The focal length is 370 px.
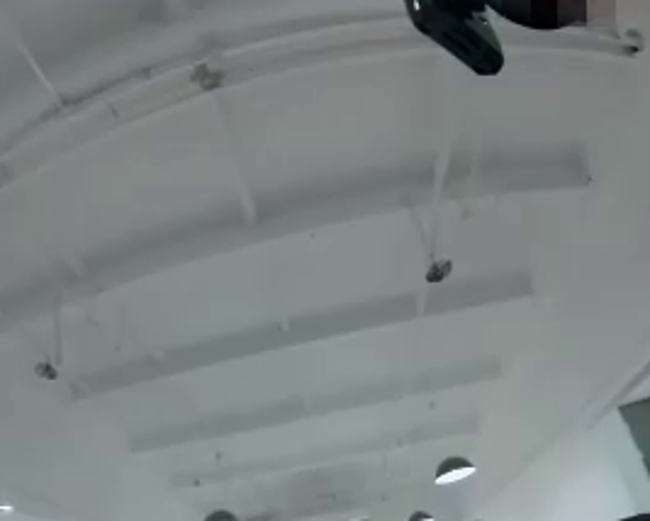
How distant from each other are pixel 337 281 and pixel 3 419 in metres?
3.66

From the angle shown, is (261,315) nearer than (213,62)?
No

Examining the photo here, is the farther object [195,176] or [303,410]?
[303,410]

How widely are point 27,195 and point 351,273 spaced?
2.71 m

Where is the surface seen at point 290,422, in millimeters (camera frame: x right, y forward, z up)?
(-403, 4450, -2076)

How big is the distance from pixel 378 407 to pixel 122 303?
3483 mm

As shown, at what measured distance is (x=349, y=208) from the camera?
9.750 feet

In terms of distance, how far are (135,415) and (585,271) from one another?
5.59 m

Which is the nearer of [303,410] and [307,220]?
[307,220]

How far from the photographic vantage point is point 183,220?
2741mm

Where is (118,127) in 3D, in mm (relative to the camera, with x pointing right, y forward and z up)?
(-1150, 2036, 851)

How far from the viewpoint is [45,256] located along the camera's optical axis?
2524 mm

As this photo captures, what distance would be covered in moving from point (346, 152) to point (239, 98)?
0.81 meters

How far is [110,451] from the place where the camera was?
153.72 inches

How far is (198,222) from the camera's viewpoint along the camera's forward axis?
2786mm

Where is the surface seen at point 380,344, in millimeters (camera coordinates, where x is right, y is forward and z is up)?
(642, 4103, -908)

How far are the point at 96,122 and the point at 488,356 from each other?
15.885 ft

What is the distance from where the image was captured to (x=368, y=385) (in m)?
4.58

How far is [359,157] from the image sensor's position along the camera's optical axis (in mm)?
2770

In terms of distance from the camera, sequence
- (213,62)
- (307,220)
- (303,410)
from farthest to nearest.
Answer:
1. (303,410)
2. (307,220)
3. (213,62)

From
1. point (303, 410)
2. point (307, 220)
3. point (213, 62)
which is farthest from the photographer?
point (303, 410)

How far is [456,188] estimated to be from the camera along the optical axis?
3.08 meters

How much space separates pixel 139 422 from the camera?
13.523ft
